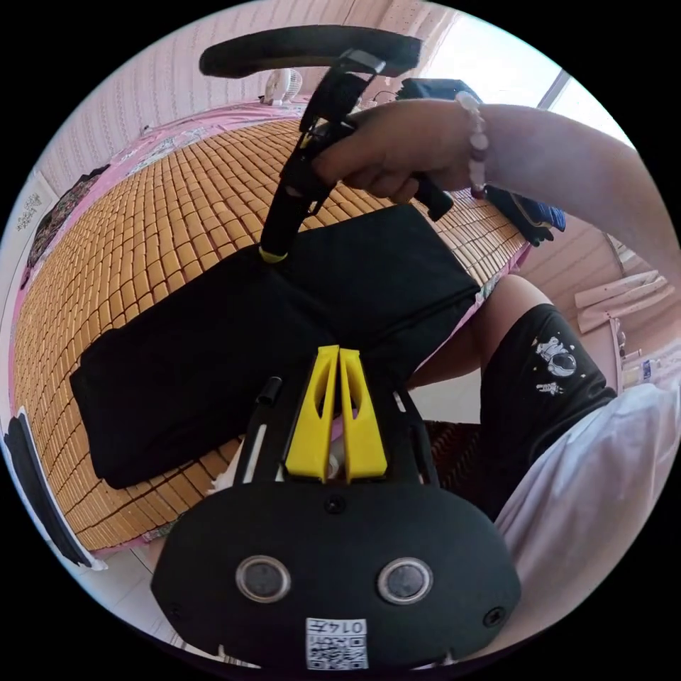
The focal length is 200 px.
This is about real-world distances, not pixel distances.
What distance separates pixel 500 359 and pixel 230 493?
337mm

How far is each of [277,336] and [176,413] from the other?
11.5 cm

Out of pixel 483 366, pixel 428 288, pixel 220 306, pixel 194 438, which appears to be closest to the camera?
pixel 194 438

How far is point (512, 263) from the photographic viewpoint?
36.1 centimetres

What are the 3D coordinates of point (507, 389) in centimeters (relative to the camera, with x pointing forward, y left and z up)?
(21.3, -22.5, -5.8)

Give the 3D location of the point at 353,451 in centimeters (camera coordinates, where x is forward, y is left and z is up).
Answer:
(6.5, -0.4, -3.7)

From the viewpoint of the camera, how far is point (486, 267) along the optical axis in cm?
29.3

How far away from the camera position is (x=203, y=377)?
146 mm

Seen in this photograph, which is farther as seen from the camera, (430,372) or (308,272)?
(430,372)

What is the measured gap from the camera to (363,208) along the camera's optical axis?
0.862 feet

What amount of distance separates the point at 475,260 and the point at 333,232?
25.6cm

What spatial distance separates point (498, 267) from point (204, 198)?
0.544 meters

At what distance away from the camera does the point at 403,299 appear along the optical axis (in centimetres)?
21.1

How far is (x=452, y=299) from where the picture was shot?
8.94 inches

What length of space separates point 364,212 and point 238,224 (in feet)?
0.590

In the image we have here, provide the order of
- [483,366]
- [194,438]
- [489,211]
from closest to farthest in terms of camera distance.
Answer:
[194,438], [483,366], [489,211]

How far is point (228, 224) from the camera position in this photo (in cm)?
20.8

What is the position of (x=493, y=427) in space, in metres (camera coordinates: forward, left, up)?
(0.218, -0.211, -0.112)

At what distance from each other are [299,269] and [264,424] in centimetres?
16.7

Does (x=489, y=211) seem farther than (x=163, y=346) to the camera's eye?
Yes

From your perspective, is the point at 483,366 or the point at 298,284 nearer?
the point at 298,284

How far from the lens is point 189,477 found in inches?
4.91

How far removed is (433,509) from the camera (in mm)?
42
